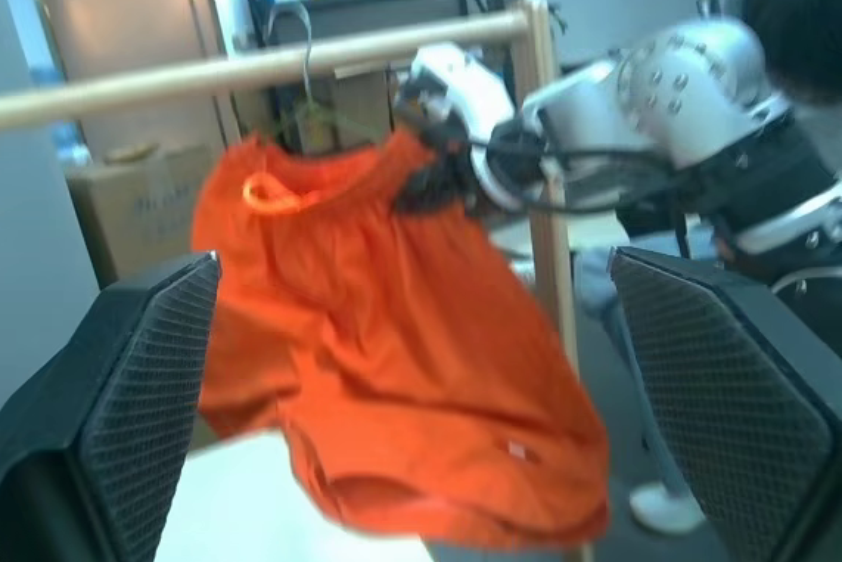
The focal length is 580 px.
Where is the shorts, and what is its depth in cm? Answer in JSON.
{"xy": [394, 345], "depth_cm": 45.7}
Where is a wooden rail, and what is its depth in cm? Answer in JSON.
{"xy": [195, 81], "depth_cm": 47.3}
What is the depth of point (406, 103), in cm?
41.5
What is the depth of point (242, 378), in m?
0.510
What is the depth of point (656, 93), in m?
0.299
